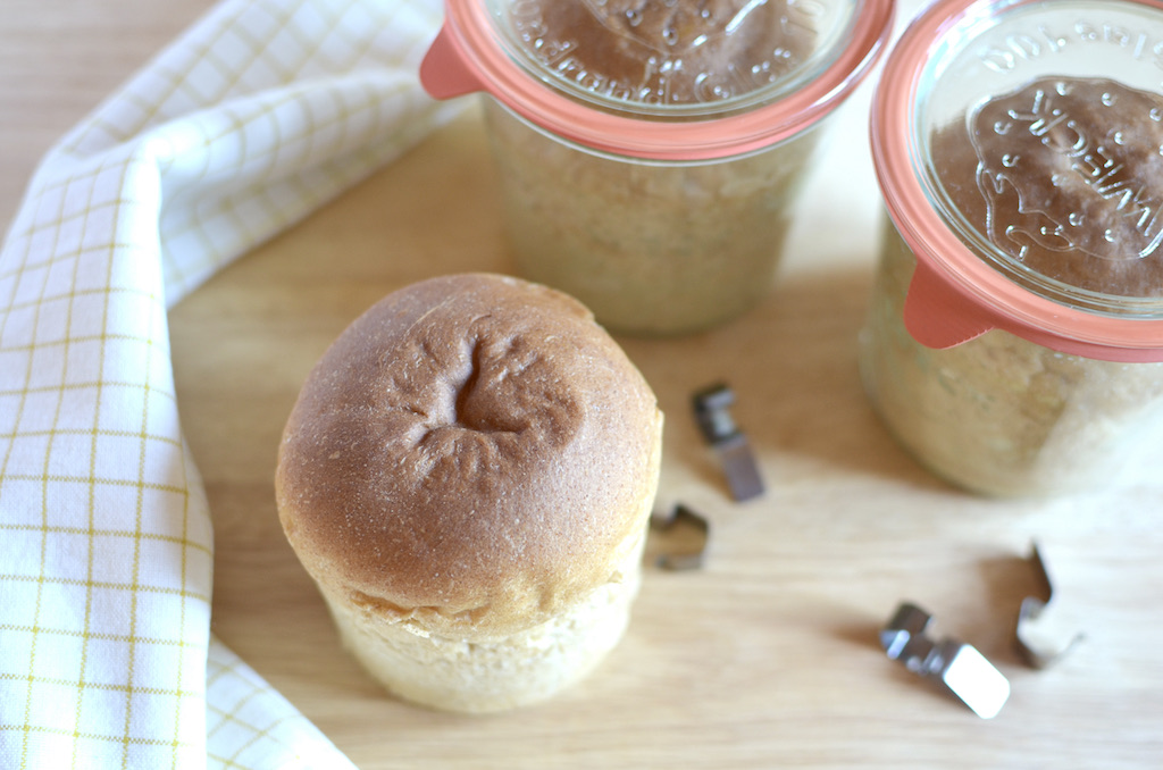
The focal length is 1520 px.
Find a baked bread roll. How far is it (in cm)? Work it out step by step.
Pixel: (471, 490)
Endpoints: (468, 277), (478, 710)
Size in pixels = √((478 − 468)² + (710 − 277)²) = 433 px
True size ≈ 9.3 cm
Depth = focal length × true size ÷ size in pixels = 1520 × 9.3 ÷ 433 = 32.6 cm
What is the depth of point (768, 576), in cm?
38.8
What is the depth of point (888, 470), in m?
0.404
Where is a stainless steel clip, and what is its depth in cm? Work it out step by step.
Pixel: (945, 661)
Endpoints: (888, 621), (1004, 704)
Size in pixels = √((1004 − 888)² + (704 − 621)²) = 143 px
True size ≈ 3.4 cm
Depth = focal length × true size ÷ size in pixels = 1520 × 3.4 ÷ 143 = 36.1 cm
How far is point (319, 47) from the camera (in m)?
0.441
